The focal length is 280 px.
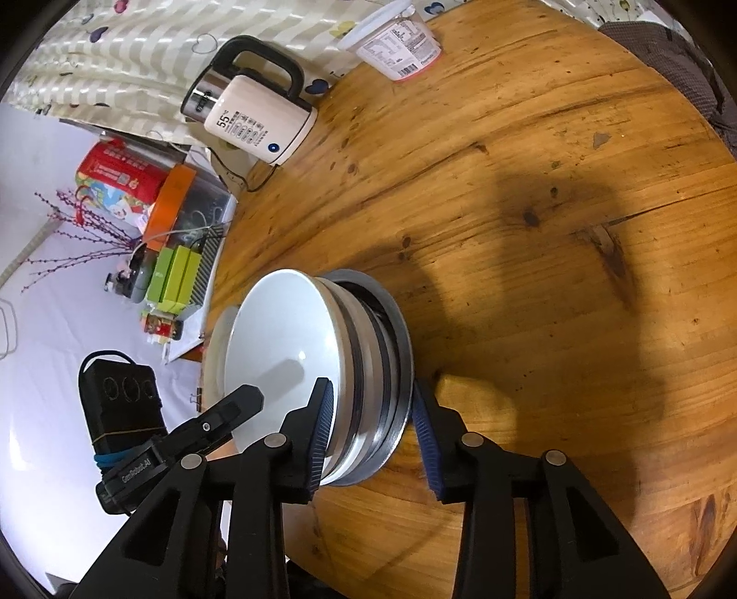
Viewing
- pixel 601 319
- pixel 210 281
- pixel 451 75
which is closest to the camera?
pixel 601 319

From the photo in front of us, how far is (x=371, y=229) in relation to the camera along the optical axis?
9.04 inches

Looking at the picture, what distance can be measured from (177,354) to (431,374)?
95.3 cm

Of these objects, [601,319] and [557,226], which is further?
[557,226]

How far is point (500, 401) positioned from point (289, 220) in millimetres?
329

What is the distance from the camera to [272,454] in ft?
0.233

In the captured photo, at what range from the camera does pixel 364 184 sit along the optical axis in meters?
0.255

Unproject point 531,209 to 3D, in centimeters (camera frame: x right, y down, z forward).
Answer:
(9.4, -5.9, 13.6)

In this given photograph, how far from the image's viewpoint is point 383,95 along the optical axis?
0.941 ft

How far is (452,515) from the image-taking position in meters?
0.122

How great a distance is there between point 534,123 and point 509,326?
0.147 m

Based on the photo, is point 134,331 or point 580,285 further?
point 134,331

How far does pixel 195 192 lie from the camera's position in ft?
2.223

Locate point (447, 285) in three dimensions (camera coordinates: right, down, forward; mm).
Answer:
(48, -17, 167)

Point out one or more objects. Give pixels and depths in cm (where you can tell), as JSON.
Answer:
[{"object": "plastic tub", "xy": [401, 46]}, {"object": "white electric kettle", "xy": [257, 115], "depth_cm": 36.8}]

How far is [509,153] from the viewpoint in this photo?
0.152 m

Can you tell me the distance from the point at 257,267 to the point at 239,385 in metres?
0.263

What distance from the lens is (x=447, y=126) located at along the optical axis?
19.7 cm
